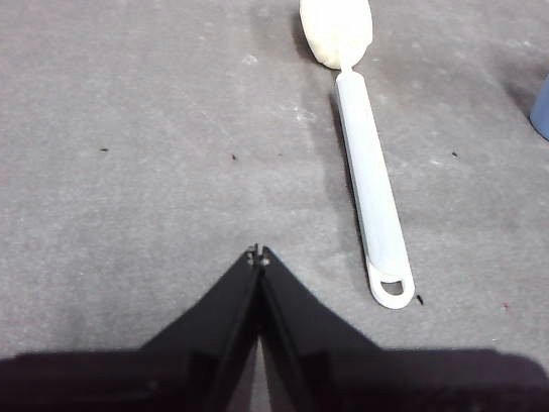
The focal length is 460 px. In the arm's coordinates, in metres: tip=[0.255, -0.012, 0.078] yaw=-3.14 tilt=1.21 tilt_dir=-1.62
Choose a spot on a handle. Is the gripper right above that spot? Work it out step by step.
Handle: pixel (388, 263)
Going straight down, the gripper lands at: (233, 375)
Offset right in the picture ≈ 0.071 m
Offset up in the picture ≈ 0.053 m
Picture right, in the arm's axes = (cos(yaw), sin(yaw)) = (cos(-3.14), sin(-3.14)) = (-1.000, -0.002)
Picture up, in the arm's axes = (-sin(yaw), cos(yaw)) = (0.002, -1.000)
Move = offset right × picture right + offset up × picture up = 0.071 × (-1.000, -0.002) + 0.053 × (0.002, -1.000) = (-0.071, -0.053) m
New position = tip + move = (0.255, -0.012) + (-0.071, -0.053) = (0.184, -0.065) m
Length of the move = √((-0.071)² + (-0.053)²) = 0.089 m
Lined up (within 0.02 m)? 0.089 ≥ 0.02, so no
